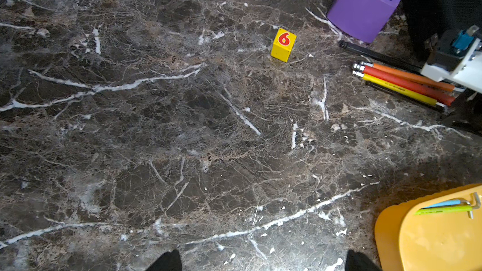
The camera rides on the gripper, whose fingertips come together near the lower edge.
### Which way should I jog the tool to line it up with the green hex key at x=441, y=211, left or right?
Right

### In the approach direction, what's the distance between the fingertips and the green hex key at x=441, y=211?
0.168m

